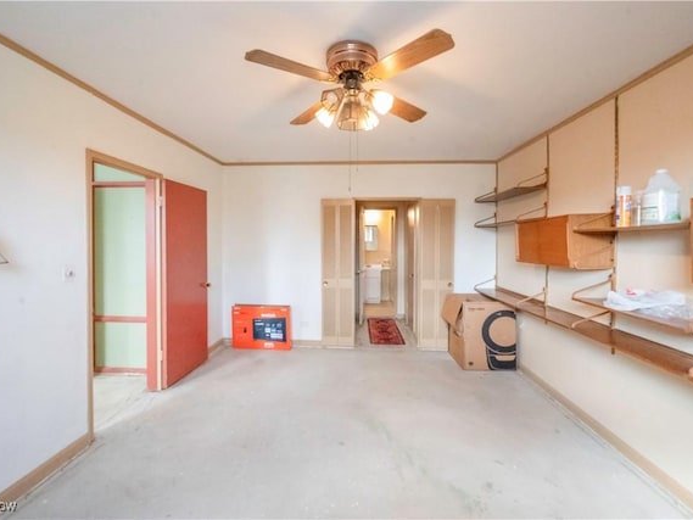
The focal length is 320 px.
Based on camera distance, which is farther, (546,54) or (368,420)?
(368,420)

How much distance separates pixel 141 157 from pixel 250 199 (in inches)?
67.0

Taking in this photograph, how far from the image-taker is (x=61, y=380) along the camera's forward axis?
2034mm

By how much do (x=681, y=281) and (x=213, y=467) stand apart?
9.82 feet

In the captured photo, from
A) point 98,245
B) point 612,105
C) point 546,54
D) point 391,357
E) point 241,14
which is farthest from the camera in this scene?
point 391,357

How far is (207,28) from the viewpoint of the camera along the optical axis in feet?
5.35

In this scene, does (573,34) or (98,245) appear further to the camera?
(98,245)

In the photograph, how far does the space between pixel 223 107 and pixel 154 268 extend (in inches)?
62.7

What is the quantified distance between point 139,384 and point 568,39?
4.31 meters

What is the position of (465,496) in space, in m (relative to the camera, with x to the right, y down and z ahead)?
(0.67, 1.34, 1.85)

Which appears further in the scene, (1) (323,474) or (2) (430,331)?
(2) (430,331)

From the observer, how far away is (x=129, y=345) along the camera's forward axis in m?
3.40

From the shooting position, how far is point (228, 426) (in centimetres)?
249

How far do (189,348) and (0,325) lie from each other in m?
1.90

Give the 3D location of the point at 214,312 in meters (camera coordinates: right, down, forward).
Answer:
(-1.73, 0.69, 4.22)

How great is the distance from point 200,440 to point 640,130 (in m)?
3.64

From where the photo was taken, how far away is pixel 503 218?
4.11 metres

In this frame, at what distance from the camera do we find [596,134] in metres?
2.55

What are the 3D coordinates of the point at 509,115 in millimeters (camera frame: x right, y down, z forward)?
(1383, -1231, 2798)

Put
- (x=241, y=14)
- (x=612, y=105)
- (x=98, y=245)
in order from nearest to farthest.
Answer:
(x=241, y=14)
(x=612, y=105)
(x=98, y=245)

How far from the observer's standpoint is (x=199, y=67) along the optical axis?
6.51ft

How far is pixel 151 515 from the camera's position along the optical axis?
66.3 inches

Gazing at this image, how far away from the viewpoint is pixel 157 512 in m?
1.71
